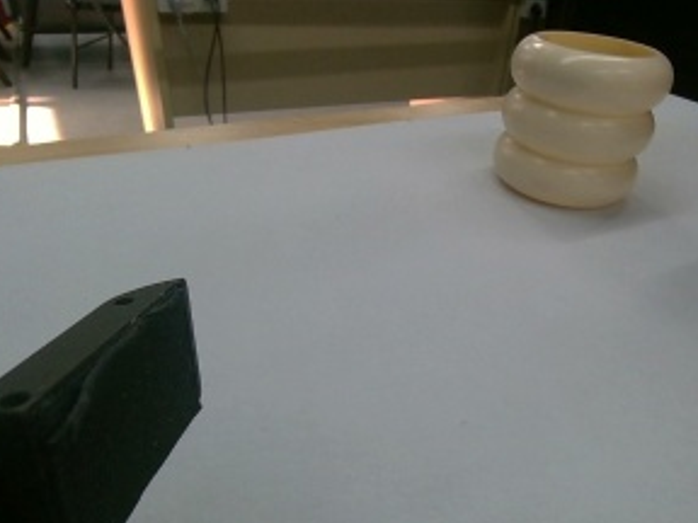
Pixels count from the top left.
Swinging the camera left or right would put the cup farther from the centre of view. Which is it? left
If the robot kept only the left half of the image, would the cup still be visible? no
